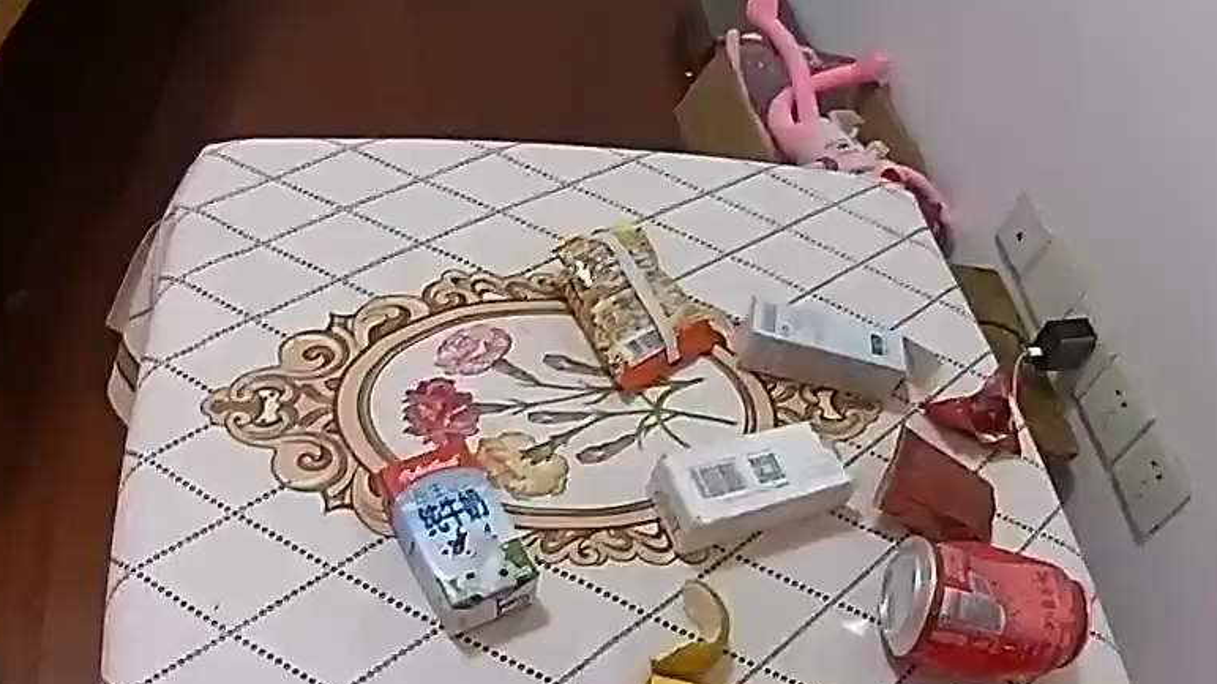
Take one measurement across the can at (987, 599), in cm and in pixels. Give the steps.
True size ≈ 7.4 cm
Endpoints: (975, 683), (995, 547)
Apparent size = √((995 − 975)² + (683 − 547)²) = 137 px
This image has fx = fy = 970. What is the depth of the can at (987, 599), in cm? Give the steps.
Depth = focal length × true size ÷ apparent size = 970 × 7.4 ÷ 137 = 52.4 cm
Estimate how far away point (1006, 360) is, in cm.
103.2
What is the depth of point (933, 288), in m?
0.723
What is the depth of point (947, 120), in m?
1.266
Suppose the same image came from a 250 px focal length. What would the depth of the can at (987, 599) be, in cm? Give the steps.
Depth = focal length × true size ÷ apparent size = 250 × 7.4 ÷ 137 = 13.5 cm
